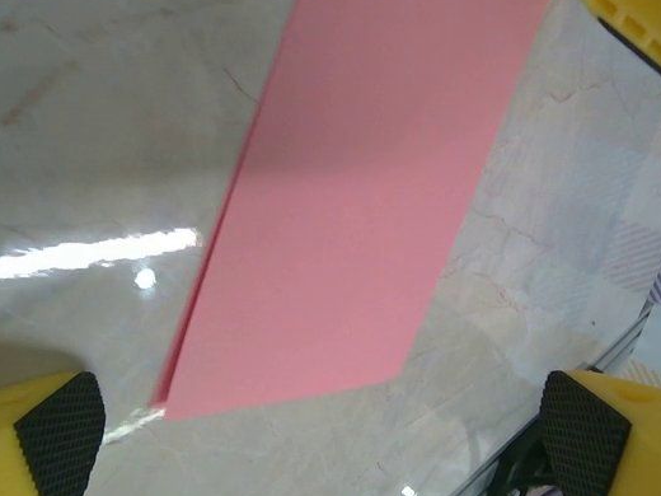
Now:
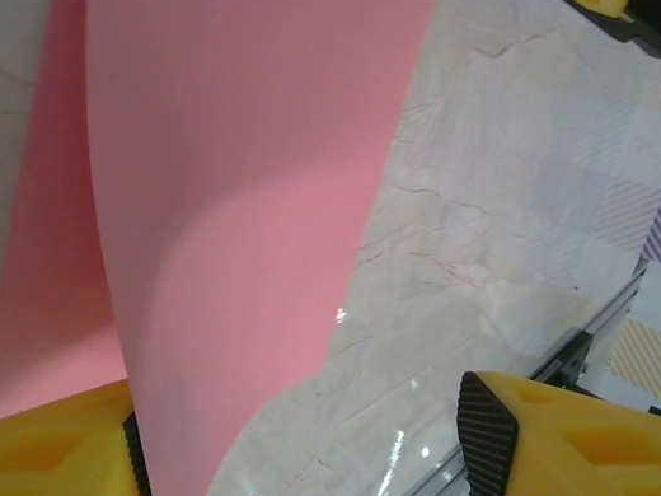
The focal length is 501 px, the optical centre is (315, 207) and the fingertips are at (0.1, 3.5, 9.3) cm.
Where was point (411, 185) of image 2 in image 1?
[485, 210]
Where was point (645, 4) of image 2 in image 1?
out of view
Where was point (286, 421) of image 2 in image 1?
[362, 420]
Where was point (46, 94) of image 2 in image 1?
[263, 110]
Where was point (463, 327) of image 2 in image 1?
[502, 349]
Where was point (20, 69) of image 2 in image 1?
[252, 89]
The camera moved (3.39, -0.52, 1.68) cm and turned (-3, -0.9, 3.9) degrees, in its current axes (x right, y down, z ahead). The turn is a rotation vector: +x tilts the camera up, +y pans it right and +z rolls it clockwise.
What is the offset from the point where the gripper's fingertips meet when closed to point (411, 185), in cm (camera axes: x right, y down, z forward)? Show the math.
In image 1: (485, 210)
Lens distortion: small
Without the rotation = (485, 210) rotated by (3, 0.9, -3.9) degrees = (493, 172)
Disparity in x = 493 − 411 = 82 px
Pixels from centre = 493 − 315 = 178 px
Depth = (focal length × move right − pixels from centre × move ahead) ÷ disparity = (501 × 3.39 − 178 × 1.68) ÷ 82 = (1698.39 − 299.04) ÷ 82 = 1399.35 ÷ 82 = 17.1 cm
Right of the camera = (x − centre x) × depth ÷ focal length = (411 − 315) × 17.1 ÷ 501 = 3.3 cm
Down from the camera = (y − centre y) × depth ÷ focal length = (185 − 207) × 17.1 ÷ 501 = -0.8 cm
Offset = (right, down, depth) − fingertips = (3.3, -0.8, 17.1) − (0.1, 3.5, 9.3) = (3.2, -4.3, 7.8) cm
Between the fingers? no
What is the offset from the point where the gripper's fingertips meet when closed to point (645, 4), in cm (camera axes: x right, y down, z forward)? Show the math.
In image 1: out of view, so can't triangulate
Depth ≈ 11.3 cm
Right of the camera = (x − centre x) × depth ÷ focal length = (645 − 315) × 11.3 ÷ 501 = 7.4 cm
Down from the camera = (y − centre y) × depth ÷ focal length = (4 − 207) × 11.3 ÷ 501 = -4.6 cm
Offset = (right, down, depth) − fingertips = (7.4, -4.6, 11.3) − (0.1, 3.5, 9.3) = (7.3, -8.1, 2.0) cm
Between the fingers? no
